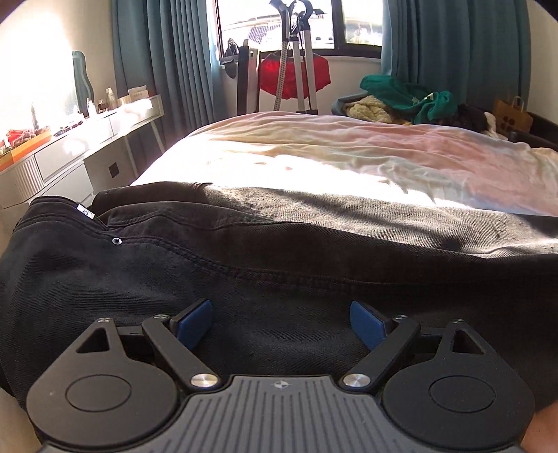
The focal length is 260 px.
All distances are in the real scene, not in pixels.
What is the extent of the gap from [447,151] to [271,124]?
1.273 feet

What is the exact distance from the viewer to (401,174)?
1.210 feet

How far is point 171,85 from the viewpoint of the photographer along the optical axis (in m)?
1.414

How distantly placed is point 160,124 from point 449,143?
1.756m

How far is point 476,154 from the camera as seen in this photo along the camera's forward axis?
442 mm

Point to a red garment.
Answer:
(318, 71)

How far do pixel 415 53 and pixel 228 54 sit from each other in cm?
125.5

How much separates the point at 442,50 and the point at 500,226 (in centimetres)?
166.8

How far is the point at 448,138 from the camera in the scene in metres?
0.489

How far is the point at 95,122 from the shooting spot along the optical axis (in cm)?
89.2

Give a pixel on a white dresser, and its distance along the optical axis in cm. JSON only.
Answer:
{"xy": [70, 153], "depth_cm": 77.1}

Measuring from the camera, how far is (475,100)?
1.209 metres

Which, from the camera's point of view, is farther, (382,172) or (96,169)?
(96,169)

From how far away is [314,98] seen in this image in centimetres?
101.3

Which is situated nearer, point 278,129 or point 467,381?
point 467,381

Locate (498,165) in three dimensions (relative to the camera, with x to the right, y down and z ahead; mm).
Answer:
(489, -175, 412)

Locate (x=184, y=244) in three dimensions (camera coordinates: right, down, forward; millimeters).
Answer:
(-75, 1, 192)

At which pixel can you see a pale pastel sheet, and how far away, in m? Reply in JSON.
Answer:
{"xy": [384, 153], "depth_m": 0.430}

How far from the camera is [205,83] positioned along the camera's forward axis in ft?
4.571

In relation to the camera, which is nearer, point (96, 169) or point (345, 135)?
point (345, 135)
